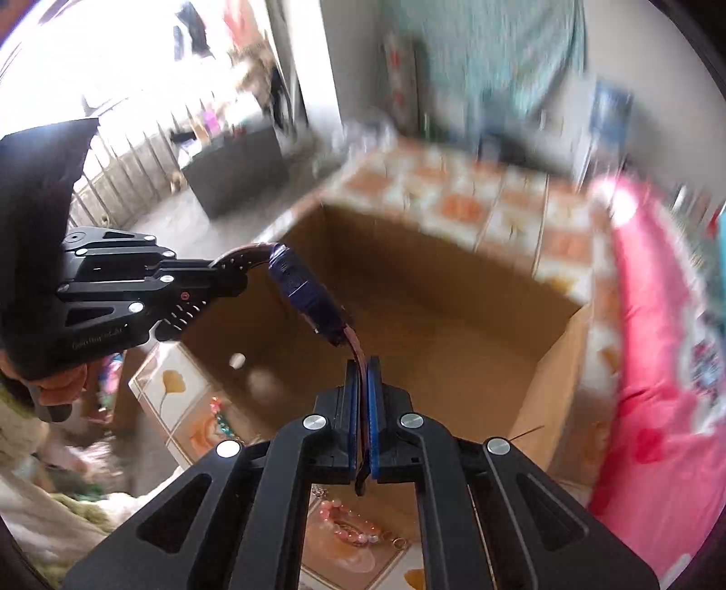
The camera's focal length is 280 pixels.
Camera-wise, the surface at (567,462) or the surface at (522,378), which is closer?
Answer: the surface at (567,462)
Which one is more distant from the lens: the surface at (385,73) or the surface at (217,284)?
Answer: the surface at (385,73)
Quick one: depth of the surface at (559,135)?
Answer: about 118.3 cm
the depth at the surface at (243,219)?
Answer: about 134.9 cm
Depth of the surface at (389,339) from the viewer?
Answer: about 29.2 cm
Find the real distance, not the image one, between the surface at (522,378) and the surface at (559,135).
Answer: about 182.1 cm
